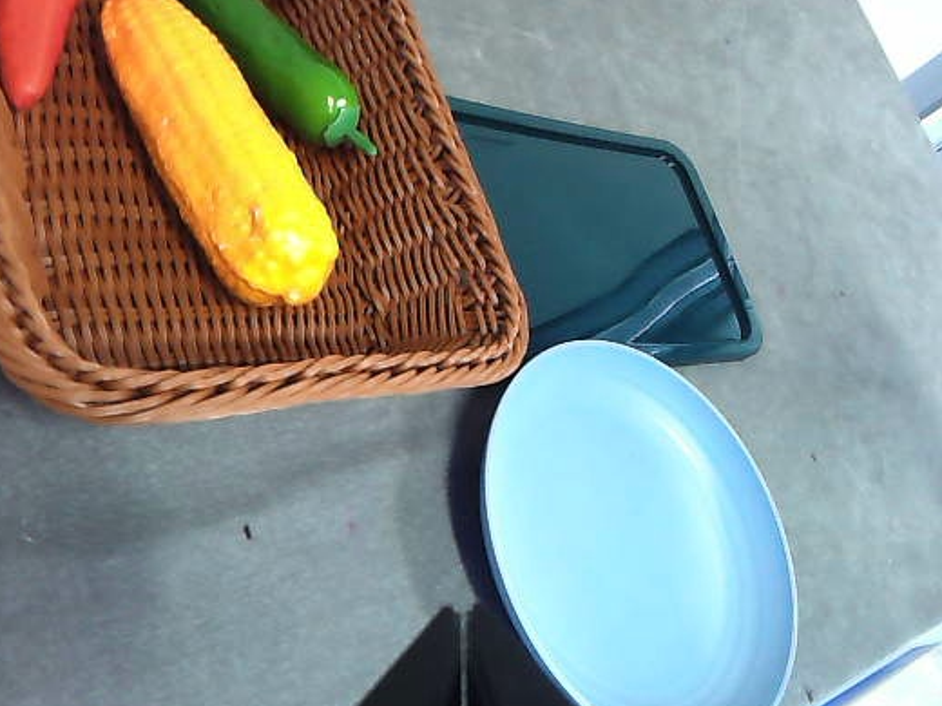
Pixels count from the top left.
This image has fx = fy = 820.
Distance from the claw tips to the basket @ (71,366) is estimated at 15.5 cm.
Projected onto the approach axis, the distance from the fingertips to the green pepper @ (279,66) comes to 27.5 cm.
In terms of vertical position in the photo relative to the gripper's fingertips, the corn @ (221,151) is further up.
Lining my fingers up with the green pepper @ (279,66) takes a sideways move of 7.9 cm to the left.
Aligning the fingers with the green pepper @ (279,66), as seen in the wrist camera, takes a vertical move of 9.3 cm up.
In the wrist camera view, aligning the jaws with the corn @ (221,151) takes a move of 8.7 cm to the left and 6.1 cm up.
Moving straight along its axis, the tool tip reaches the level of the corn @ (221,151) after 20.4 cm.
